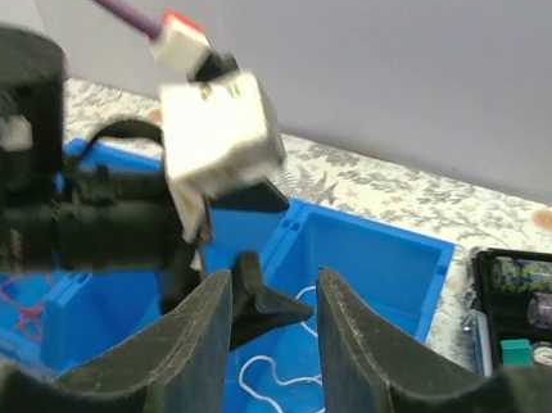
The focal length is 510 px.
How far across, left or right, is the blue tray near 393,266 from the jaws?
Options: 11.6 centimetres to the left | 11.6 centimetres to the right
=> 11.6 centimetres to the right
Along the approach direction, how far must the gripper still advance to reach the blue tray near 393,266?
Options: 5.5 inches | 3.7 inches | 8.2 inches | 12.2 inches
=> 8.2 inches
